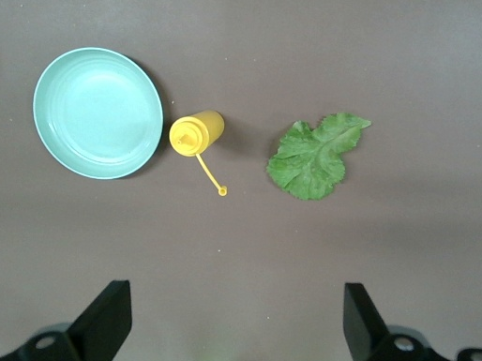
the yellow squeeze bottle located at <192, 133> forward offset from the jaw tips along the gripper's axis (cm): 26.1
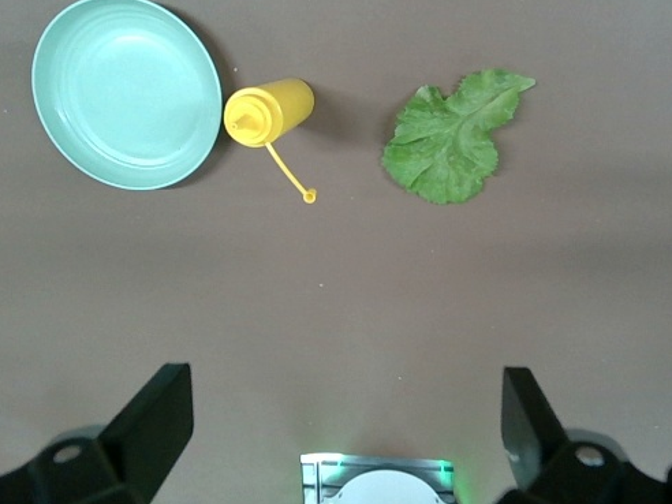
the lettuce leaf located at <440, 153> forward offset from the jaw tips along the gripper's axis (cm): 39.2
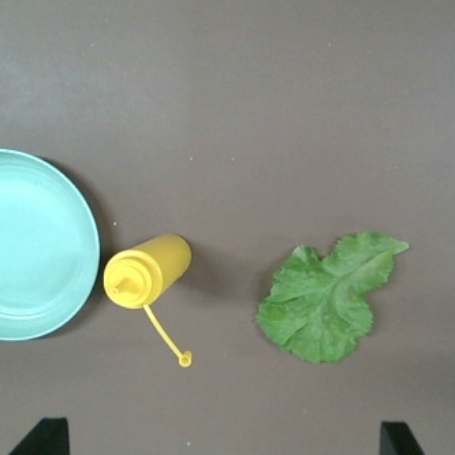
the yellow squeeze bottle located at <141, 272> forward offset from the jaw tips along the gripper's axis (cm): 24.7
